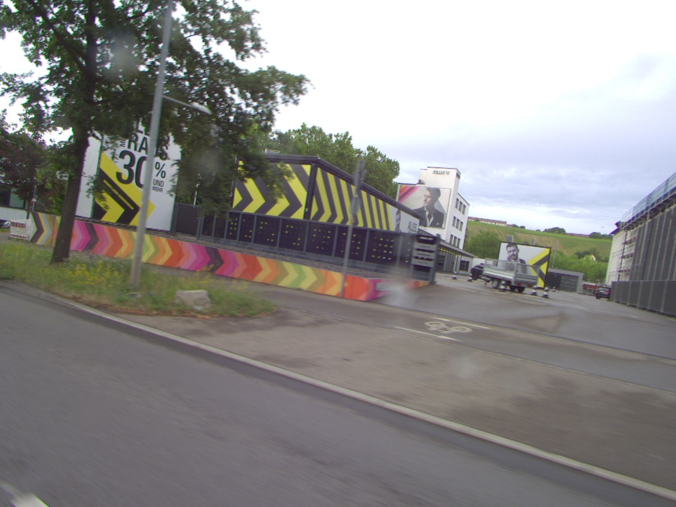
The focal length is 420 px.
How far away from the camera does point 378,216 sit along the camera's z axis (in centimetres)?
3613

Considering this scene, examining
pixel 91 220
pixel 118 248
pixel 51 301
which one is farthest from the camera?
pixel 91 220

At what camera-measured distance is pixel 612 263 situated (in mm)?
75507

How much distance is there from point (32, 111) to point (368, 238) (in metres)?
13.4

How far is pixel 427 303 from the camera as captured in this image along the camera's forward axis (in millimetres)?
13687

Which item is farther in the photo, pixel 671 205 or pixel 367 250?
pixel 671 205

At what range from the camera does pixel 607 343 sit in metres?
9.99

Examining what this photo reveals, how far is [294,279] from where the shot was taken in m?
14.0

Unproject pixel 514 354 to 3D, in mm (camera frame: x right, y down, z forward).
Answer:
(3187, 1756, 7548)

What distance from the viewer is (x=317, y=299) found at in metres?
12.0

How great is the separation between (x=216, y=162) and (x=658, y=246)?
46.0m

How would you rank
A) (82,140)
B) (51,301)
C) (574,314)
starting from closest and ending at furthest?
(51,301), (82,140), (574,314)

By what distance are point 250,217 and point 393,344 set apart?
16.8 metres

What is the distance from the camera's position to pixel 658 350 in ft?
32.3

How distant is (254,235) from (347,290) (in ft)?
35.8

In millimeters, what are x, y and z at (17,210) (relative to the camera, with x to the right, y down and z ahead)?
(-37375, -4829, 48024)

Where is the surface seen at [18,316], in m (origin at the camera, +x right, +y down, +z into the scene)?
(-5.34, 1.01, 6.84)

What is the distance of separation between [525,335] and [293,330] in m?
5.67

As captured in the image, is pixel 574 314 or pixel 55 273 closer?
pixel 55 273

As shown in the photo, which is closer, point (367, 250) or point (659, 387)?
point (659, 387)

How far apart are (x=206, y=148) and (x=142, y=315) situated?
5400 mm

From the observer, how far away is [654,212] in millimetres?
46021

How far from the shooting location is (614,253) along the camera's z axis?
246ft
